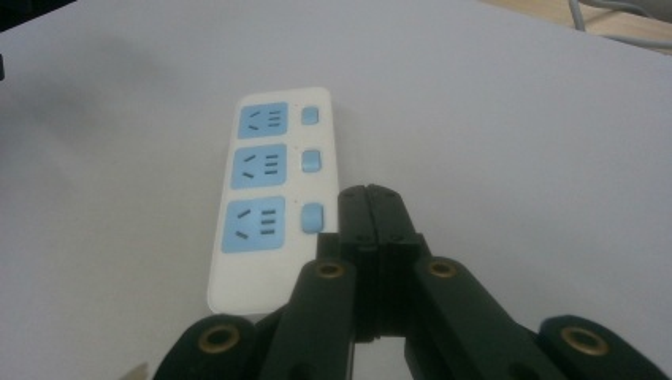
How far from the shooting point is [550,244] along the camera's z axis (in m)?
0.204

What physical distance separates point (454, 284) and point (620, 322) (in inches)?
6.81

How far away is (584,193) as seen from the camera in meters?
0.222

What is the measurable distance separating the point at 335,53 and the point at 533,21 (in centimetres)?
19.9

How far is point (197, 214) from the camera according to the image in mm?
236

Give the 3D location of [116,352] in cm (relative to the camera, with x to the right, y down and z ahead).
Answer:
(-11.9, 8.9, 18.6)

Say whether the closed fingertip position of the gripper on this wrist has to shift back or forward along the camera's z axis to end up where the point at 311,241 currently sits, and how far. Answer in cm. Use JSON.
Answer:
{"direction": "forward", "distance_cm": 7.1}

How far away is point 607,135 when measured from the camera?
24.9cm

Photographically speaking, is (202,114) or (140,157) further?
(202,114)

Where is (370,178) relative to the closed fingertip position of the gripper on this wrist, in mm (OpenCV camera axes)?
(15, -15, 130)

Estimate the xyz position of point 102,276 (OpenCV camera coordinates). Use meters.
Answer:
(-0.146, 0.054, 0.214)

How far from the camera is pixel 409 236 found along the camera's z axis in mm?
84

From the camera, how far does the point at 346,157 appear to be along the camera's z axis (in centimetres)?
25.4

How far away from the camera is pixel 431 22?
13.78 inches

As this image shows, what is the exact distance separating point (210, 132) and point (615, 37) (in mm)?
396

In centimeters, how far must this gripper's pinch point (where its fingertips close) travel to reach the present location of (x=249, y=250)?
9.3

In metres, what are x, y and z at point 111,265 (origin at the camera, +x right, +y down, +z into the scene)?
(-0.142, 0.048, 0.218)

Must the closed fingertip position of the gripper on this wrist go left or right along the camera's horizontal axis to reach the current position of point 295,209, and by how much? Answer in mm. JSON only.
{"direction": "left", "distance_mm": 31}

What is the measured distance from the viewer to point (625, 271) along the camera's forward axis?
7.55 inches

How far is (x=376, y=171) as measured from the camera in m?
0.245

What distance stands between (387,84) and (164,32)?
262mm

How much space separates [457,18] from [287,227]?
11.67 inches

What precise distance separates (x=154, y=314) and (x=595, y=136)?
0.317 meters

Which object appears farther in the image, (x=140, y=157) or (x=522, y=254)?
(x=140, y=157)

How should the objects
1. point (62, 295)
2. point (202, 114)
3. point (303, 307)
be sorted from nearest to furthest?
point (303, 307) → point (62, 295) → point (202, 114)

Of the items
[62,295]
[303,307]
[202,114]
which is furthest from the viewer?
[202,114]

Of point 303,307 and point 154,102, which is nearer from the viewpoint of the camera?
point 303,307
